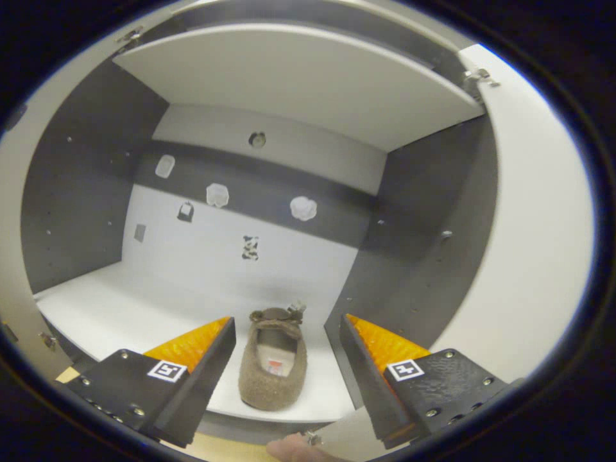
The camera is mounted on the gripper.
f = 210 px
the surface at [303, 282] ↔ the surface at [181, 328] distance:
0.254 m
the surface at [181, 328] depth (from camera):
0.250 m
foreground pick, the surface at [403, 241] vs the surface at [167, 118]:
the surface at [403, 241]
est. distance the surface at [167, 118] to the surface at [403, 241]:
0.519 m
